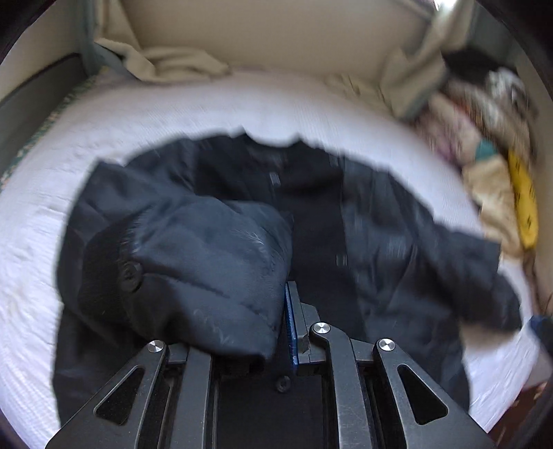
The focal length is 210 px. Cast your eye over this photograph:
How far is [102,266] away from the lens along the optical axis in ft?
0.37

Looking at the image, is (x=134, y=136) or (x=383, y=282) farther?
(x=134, y=136)

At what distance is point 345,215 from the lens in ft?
0.85

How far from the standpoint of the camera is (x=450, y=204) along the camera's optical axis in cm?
33.5

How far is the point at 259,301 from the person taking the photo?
0.290 feet

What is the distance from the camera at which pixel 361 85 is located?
602 mm

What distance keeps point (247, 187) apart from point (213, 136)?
0.10 meters

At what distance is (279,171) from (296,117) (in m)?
0.22

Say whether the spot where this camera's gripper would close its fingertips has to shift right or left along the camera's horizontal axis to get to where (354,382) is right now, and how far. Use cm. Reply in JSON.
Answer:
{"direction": "right", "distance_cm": 2.6}

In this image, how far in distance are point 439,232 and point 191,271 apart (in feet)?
0.92

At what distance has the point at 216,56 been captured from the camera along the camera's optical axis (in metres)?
0.57

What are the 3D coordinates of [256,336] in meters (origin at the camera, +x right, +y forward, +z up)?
(-0.005, 0.077, -0.040)

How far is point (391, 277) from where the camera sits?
0.672 feet

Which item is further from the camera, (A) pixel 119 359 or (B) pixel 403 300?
(B) pixel 403 300

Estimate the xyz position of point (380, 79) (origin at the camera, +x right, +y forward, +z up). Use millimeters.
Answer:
(451, 605, 633)

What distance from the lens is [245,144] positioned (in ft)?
0.94

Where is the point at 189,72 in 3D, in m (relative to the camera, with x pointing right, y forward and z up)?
(-0.251, 0.483, 0.505)

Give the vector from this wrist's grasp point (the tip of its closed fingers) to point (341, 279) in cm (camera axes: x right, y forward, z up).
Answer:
(7.4, 7.4, -1.1)

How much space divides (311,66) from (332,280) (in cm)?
81.0

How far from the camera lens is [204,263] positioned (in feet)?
0.29

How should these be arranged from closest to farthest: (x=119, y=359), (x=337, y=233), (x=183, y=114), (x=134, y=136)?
(x=119, y=359) → (x=337, y=233) → (x=134, y=136) → (x=183, y=114)

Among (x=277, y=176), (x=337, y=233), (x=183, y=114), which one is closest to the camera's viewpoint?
(x=337, y=233)

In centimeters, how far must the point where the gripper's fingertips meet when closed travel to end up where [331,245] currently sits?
12.2

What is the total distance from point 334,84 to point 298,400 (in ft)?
2.87

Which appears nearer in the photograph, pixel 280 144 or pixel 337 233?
pixel 337 233

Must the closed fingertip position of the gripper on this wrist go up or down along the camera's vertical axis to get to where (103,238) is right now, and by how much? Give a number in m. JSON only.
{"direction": "up", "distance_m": 0.031}

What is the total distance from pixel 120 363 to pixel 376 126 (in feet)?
2.23
